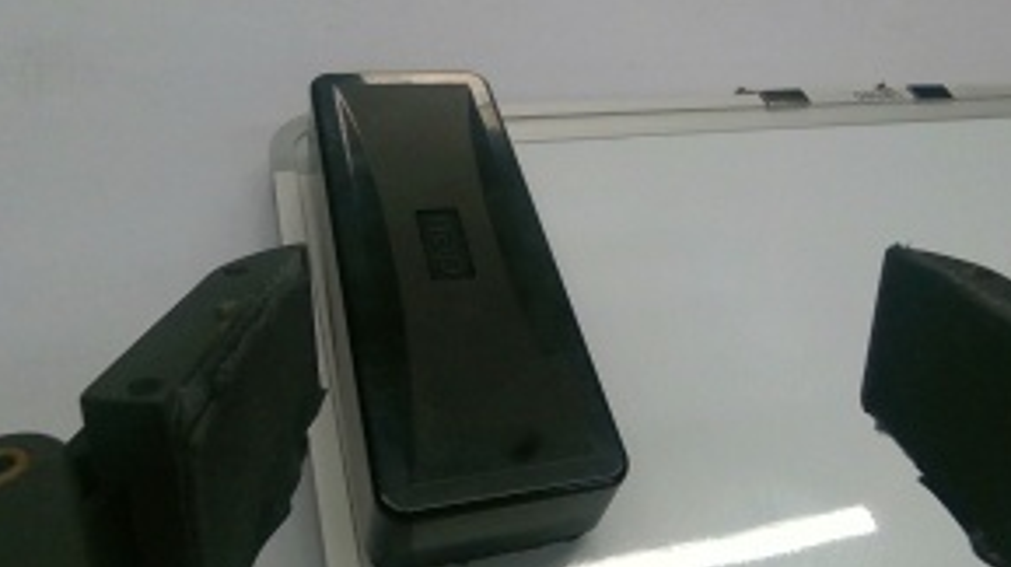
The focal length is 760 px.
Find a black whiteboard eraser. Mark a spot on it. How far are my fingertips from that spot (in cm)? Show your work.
Where the fingertips would meet: pixel (579, 330), depth ≈ 11.4 cm
Black whiteboard eraser: pixel (456, 295), depth ≈ 16.6 cm
Forward = object depth − fingertip depth = 16.6 − 11.4 = 5.2 cm
Right of the fingertips ≈ -2.2 cm
Down from the fingertips ≈ -0.4 cm
Distance = √(forward² + right² + down²) = √(5.2² + (-2.2)² + (-0.4)²) = 5.7 cm
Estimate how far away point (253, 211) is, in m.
0.218
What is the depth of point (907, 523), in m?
0.188
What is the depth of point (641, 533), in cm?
17.3
